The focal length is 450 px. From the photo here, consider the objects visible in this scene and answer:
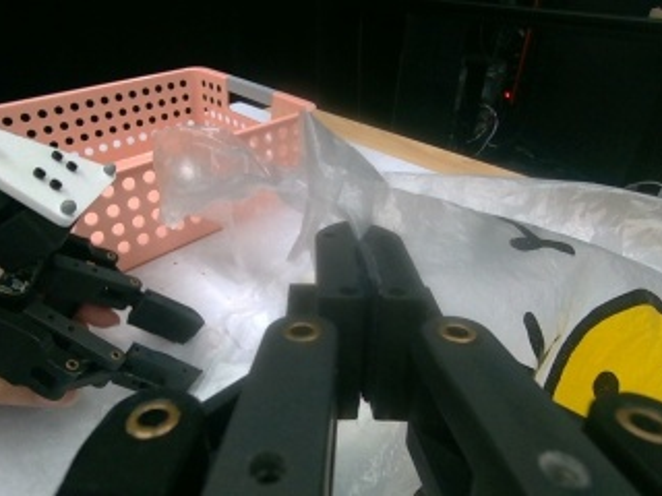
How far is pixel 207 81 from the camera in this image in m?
0.490

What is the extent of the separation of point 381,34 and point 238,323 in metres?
1.360

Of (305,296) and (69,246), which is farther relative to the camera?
(69,246)

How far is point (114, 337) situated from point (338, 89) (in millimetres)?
1338

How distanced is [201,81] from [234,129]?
69 mm

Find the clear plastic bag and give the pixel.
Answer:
[501,238]

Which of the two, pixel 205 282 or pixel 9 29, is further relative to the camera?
pixel 9 29

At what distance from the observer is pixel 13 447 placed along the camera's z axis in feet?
0.702

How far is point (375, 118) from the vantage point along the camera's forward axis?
157.1 centimetres

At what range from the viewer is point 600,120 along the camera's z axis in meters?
1.567

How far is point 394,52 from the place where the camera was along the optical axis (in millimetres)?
1462

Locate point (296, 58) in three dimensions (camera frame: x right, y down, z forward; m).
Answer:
(-0.106, -0.582, 1.377)

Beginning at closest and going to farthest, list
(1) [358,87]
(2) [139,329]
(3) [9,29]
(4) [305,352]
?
(4) [305,352]
(2) [139,329]
(3) [9,29]
(1) [358,87]

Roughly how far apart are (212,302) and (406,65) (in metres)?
1.398

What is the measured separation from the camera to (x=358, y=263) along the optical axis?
96mm

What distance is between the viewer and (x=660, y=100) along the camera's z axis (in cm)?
138.0

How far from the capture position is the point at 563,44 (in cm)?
165.0

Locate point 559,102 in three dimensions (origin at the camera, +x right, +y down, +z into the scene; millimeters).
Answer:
(858, -549, 1708)
